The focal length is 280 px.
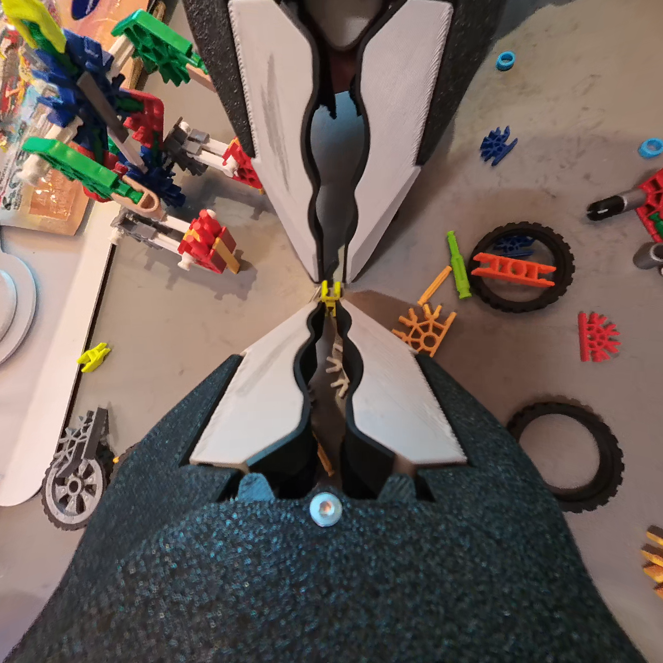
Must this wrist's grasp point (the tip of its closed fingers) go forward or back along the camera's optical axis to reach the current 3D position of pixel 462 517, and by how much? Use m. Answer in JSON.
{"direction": "back", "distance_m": 0.101}

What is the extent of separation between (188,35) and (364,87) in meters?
0.223

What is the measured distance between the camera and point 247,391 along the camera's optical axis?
81mm

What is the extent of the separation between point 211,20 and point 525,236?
0.152 meters

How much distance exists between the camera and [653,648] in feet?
0.360

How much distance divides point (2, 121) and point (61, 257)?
0.479 ft

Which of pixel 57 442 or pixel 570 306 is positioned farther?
pixel 57 442

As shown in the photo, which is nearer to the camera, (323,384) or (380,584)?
(380,584)

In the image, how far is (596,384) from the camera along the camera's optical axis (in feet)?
0.422

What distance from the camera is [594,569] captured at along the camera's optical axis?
0.117 metres

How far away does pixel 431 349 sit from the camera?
138mm

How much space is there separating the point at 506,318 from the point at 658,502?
9.6 cm

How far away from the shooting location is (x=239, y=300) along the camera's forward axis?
16.8 centimetres

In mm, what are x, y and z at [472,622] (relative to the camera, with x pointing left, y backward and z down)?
(-20, -39, 41)

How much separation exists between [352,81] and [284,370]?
0.413 feet

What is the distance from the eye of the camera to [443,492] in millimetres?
57

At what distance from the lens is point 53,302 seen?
187mm

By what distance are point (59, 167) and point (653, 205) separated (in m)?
0.258

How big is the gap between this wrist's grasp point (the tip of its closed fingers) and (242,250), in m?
0.069

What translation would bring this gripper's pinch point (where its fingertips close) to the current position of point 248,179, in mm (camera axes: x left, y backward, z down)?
(46, -3, -69)

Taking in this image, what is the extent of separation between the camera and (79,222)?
189mm

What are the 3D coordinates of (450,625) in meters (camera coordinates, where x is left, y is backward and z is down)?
(-0.017, -0.039, 0.041)

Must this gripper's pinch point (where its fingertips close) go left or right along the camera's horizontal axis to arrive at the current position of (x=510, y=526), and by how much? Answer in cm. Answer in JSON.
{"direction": "right", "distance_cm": 3.4}

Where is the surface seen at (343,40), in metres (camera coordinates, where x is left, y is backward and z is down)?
(-0.004, -0.102, -0.106)

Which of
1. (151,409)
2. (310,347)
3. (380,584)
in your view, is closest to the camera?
(380,584)

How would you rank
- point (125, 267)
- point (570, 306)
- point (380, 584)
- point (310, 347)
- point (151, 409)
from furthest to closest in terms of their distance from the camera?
1. point (125, 267)
2. point (151, 409)
3. point (570, 306)
4. point (310, 347)
5. point (380, 584)

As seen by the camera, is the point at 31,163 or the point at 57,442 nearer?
the point at 31,163
